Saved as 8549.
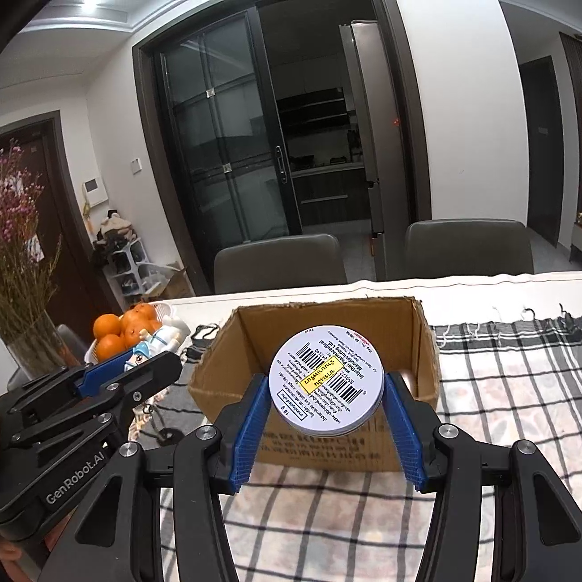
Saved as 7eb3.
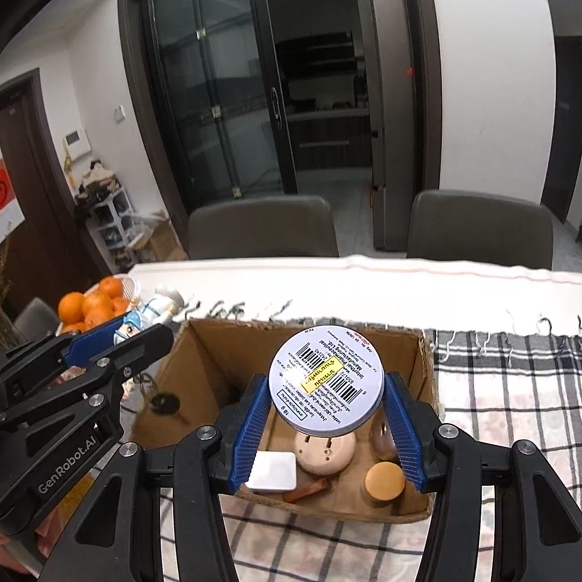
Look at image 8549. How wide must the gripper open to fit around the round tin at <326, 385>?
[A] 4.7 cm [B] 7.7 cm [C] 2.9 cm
[A]
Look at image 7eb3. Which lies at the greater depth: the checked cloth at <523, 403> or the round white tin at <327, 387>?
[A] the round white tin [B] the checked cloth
[B]
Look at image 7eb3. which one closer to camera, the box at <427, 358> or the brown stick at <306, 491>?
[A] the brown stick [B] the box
[B]
